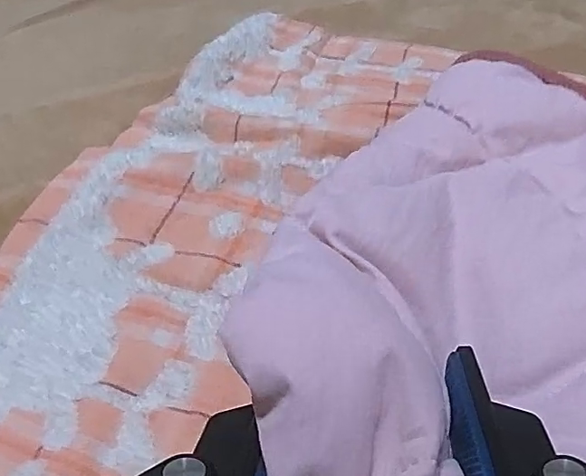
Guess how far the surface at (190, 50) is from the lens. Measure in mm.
Around 418 millimeters.
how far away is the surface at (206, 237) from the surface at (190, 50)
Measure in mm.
approx 221 millimeters
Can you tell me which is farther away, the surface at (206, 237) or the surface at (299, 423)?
The surface at (206, 237) is deeper.
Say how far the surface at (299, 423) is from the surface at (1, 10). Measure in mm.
Estimated: 642 millimeters.
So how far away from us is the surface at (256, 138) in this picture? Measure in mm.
The camera is 308 millimeters from the surface at (256, 138).
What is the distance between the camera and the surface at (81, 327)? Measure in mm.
About 224 millimeters from the camera.
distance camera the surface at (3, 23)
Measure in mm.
514 millimeters from the camera.
